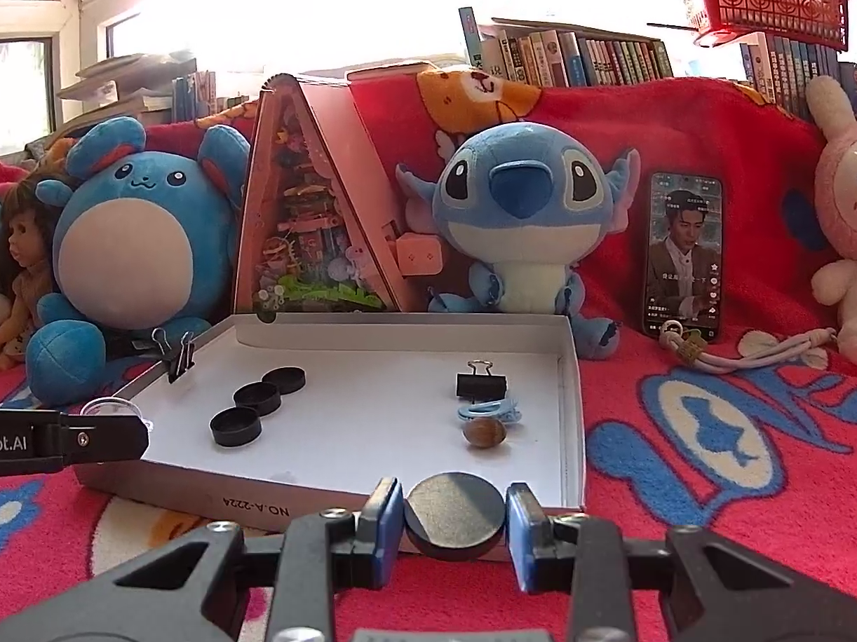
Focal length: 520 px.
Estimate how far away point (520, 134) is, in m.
0.385
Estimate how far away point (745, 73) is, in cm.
42.2
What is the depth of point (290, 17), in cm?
65.4
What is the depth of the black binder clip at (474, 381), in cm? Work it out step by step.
Actual span ≈ 3.4 cm
Edges: (456, 381), (506, 381)
Span in the image = 506 - 456 = 50 px
Depth = focal length × actual span / span in the image = 520 × 3.4 / 50 = 35.4 cm
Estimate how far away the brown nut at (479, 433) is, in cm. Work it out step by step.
Actual span ≈ 2.5 cm
Edges: (463, 433), (505, 433)
Span in the image = 505 - 463 = 42 px
Depth = focal length × actual span / span in the image = 520 × 2.5 / 42 = 31.0 cm
